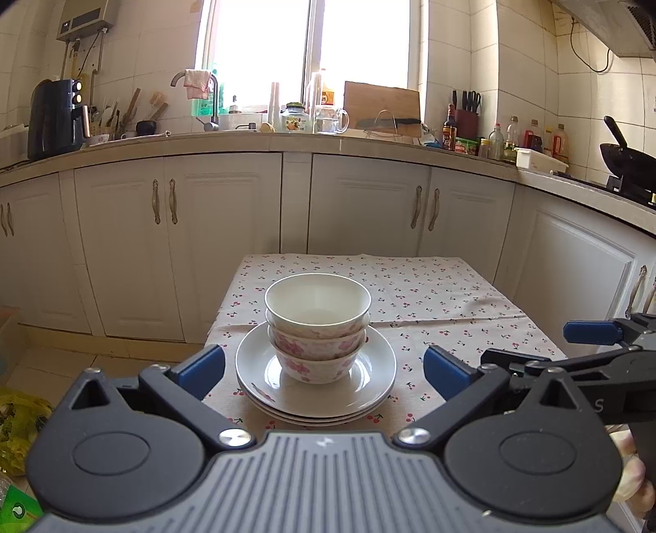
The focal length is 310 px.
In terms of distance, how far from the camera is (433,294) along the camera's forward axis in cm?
58.0

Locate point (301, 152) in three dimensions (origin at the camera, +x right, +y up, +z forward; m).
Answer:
(-0.068, 0.360, 0.840)

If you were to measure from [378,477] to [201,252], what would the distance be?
3.228 feet

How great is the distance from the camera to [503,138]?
1.057m

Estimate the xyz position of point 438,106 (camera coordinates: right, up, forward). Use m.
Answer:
(0.548, 0.821, 1.249)

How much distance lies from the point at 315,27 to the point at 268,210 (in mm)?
1042

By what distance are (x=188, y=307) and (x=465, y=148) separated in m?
1.300

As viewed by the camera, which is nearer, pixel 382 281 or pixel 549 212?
pixel 382 281

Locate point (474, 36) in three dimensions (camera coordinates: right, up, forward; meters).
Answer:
(0.769, 1.229, 1.063)

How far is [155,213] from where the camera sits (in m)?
0.854

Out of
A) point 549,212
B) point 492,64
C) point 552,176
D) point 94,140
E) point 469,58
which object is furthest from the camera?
point 469,58

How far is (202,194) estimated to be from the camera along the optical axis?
33.65 inches

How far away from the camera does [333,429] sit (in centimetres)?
28.8

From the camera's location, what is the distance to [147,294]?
0.967m

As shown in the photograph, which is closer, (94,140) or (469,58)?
(94,140)

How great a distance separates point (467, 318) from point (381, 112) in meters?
1.040

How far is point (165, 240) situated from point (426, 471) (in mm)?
1020

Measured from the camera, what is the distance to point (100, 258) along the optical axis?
2.897ft

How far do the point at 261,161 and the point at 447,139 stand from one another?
2.951 ft

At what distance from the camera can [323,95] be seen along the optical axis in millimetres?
1211

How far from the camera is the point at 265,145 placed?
779 mm

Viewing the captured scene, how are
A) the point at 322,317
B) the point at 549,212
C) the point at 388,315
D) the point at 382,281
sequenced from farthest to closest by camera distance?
the point at 549,212 > the point at 382,281 > the point at 388,315 > the point at 322,317

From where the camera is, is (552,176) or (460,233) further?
(460,233)
